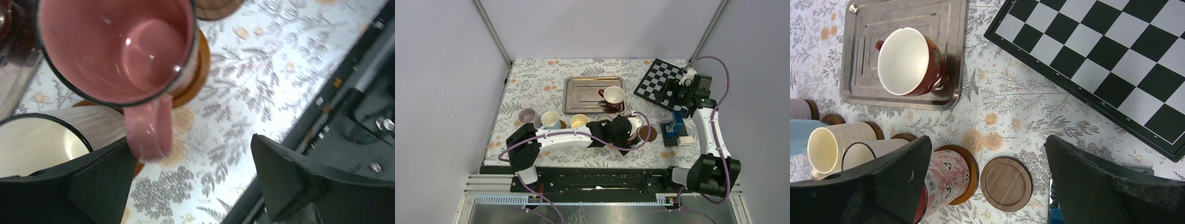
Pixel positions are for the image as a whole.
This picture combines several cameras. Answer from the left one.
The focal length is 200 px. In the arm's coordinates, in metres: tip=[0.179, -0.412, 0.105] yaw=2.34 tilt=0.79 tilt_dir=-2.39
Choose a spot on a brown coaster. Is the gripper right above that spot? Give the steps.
Brown coaster: at (198, 70)
Spot straight below the gripper: (195, 123)
Offset right in the picture ~ 0.003 m
Offset up in the picture ~ 0.062 m
Picture right, in the arm's axes = (cos(yaw), sin(yaw)) = (cos(2.34), sin(2.34)) = (-0.696, 0.718)
Picture up, in the arm's axes = (-sin(yaw), cos(yaw)) = (-0.718, -0.696)
Move = offset right * picture right + offset up * picture up = 0.003 * (-0.696, 0.718) + 0.062 * (-0.718, -0.696) = (-0.047, -0.041) m
Target = tip + move = (0.179, -0.412) + (-0.047, -0.041) = (0.132, -0.453) m
Distance to move = sqrt((-0.047)**2 + (-0.041)**2) = 0.062 m
Lined up (within 0.02 m)? 0.062 >= 0.02, so no
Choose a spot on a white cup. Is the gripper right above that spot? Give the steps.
White cup: at (32, 144)
Spot straight below the gripper: (195, 123)
Offset right in the picture ~ -0.121 m
Offset up in the picture ~ -0.004 m
Picture right, in the arm's axes = (cos(yaw), sin(yaw)) = (cos(2.34), sin(2.34)) = (-0.696, 0.718)
Picture up, in the arm's axes = (-sin(yaw), cos(yaw)) = (-0.718, -0.696)
Move = offset right * picture right + offset up * picture up = -0.121 * (-0.696, 0.718) + (-0.004) * (-0.718, -0.696) = (0.087, -0.084) m
Target = tip + move = (0.179, -0.412) + (0.087, -0.084) = (0.266, -0.496) m
Distance to move = sqrt(0.087**2 + (-0.084)**2) = 0.121 m
Lined up (within 0.02 m)? 0.121 >= 0.02, so no
